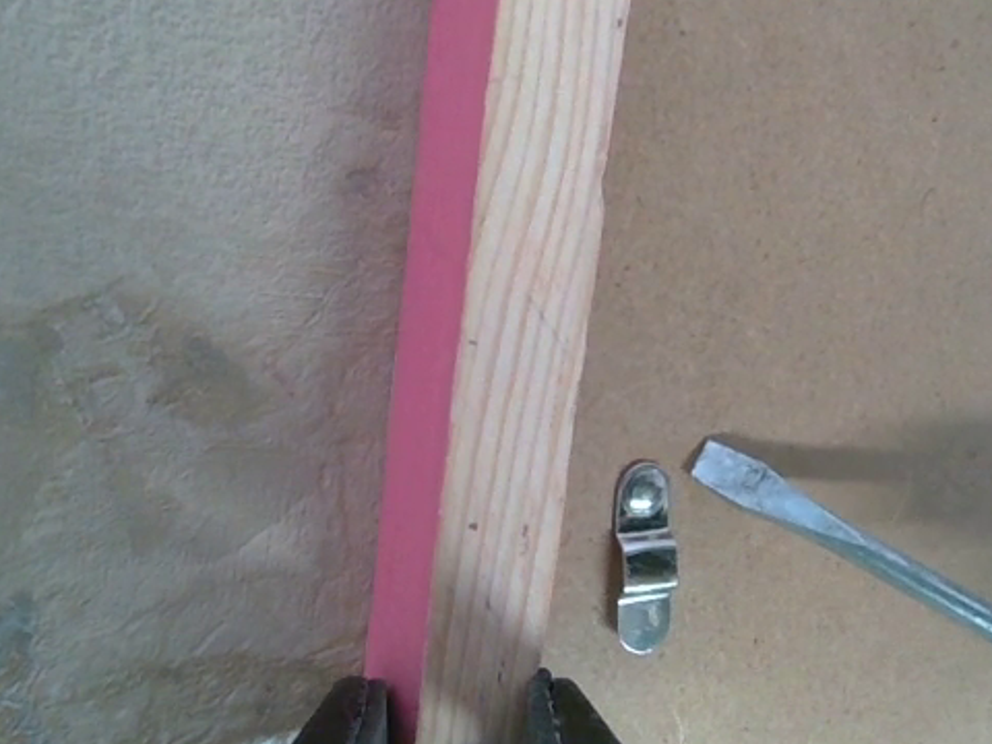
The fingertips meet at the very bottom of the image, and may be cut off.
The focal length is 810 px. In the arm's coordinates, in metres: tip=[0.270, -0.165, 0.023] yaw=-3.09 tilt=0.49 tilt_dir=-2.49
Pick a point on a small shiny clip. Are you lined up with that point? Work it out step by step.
Small shiny clip: at (645, 554)
Going straight down, the gripper lands at: (458, 724)
Error right in the image ≈ 0.025 m
Error up in the image ≈ 0.017 m
Image right, in the arm's axes = (cos(yaw), sin(yaw)) = (cos(-3.09), sin(-3.09)) = (-0.999, -0.052)
Image up, in the arm's axes = (-sin(yaw), cos(yaw)) = (0.052, -0.999)
Move = error right * image right + error up * image up = 0.025 * (-0.999, -0.052) + 0.017 * (0.052, -0.999) = (-0.024, -0.018) m
New position = tip + move = (0.270, -0.165) + (-0.024, -0.018) = (0.246, -0.183) m
Distance to move = sqrt((-0.024)^2 + (-0.018)^2) = 0.030 m
Lined up (within 0.02 m)? 0.030 >= 0.02, so no
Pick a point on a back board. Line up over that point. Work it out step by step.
Back board: at (858, 189)
Going straight down, the gripper lands at: (458, 724)
Error right in the image ≈ 0.057 m
Error up in the image ≈ 0.062 m
Image right, in the arm's axes = (cos(yaw), sin(yaw)) = (cos(-3.09), sin(-3.09)) = (-0.999, -0.052)
Image up, in the arm's axes = (-sin(yaw), cos(yaw)) = (0.052, -0.999)
Move = error right * image right + error up * image up = 0.057 * (-0.999, -0.052) + 0.062 * (0.052, -0.999) = (-0.054, -0.065) m
New position = tip + move = (0.270, -0.165) + (-0.054, -0.065) = (0.216, -0.230) m
Distance to move = sqrt((-0.054)^2 + (-0.065)^2) = 0.085 m
Already lined up (within 0.02 m)? 0.085 >= 0.02, so no
